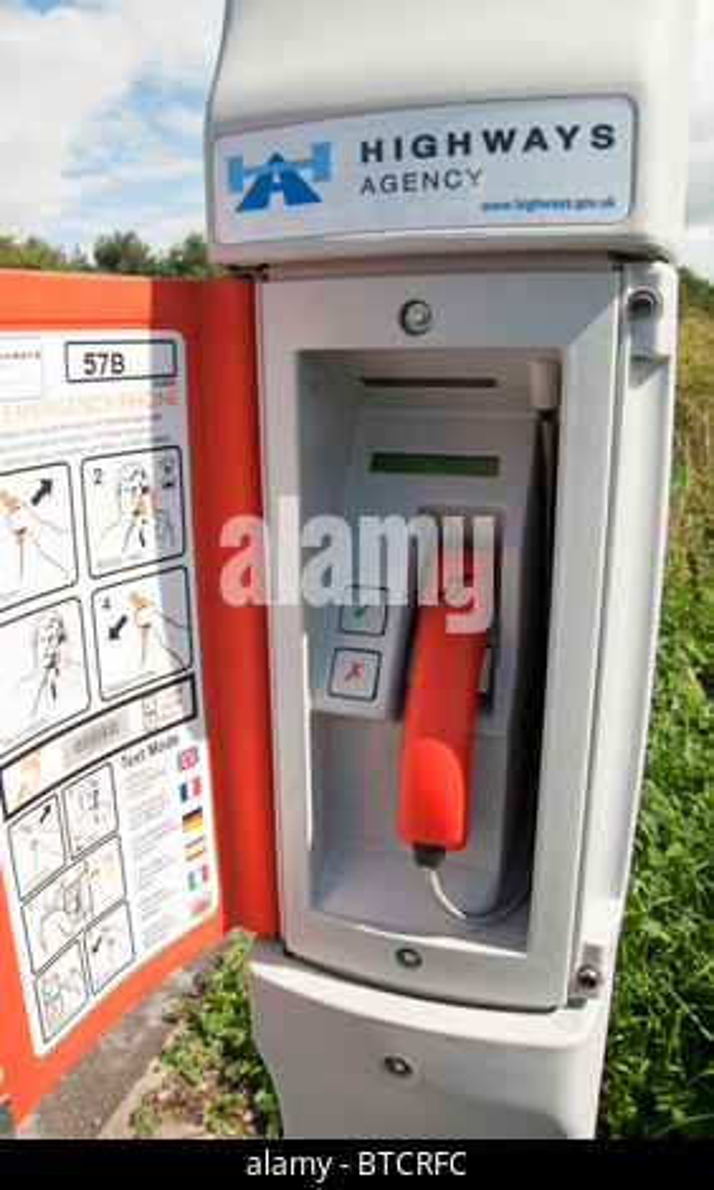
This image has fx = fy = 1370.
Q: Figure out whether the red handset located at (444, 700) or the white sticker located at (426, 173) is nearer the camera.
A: The white sticker.
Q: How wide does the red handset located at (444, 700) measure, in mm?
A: 45 millimetres.
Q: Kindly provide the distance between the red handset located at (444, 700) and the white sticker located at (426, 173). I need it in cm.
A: 33.1 centimetres.
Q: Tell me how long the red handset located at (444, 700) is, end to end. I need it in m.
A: 0.205 metres.
